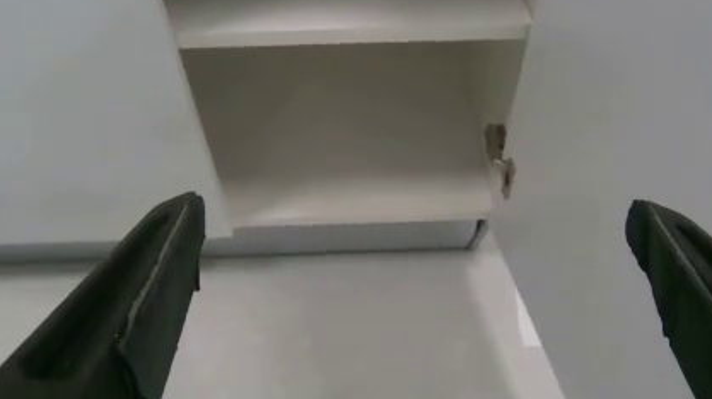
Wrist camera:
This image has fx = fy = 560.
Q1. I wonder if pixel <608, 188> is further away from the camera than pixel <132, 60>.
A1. Nope

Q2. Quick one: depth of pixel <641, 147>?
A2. 40.9cm

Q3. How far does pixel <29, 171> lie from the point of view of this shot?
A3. 73.8cm

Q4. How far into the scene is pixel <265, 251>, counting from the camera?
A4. 85.0cm

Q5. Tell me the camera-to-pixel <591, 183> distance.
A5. 48.2cm

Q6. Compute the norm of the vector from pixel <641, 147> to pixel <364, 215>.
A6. 41.8cm

